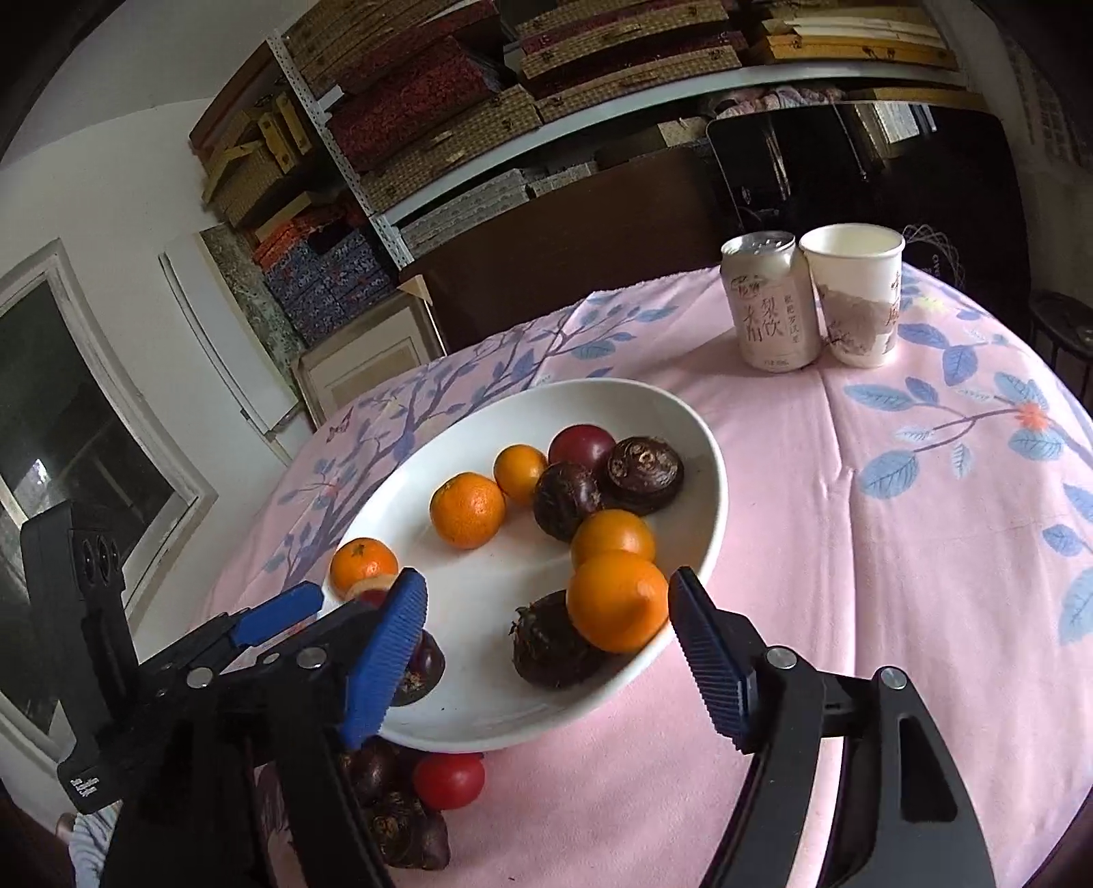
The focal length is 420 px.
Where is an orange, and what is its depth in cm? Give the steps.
Location: (616, 596)
Opposite edges: (582, 635), (653, 564)
Span in the image = sqrt((653 - 582)**2 + (635 - 564)**2) = 100 px
Physical span ~ 3.6 cm
Depth = focal length * physical span / span in the image = 420 * 3.6 / 100 = 15.1 cm
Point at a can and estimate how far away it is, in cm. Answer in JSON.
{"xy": [764, 269], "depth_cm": 21.7}
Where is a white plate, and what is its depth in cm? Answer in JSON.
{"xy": [479, 707], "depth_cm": 16.7}
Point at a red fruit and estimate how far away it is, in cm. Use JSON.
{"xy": [586, 445], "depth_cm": 22.9}
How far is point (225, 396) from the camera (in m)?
1.115
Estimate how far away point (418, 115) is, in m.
0.727
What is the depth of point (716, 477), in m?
0.178
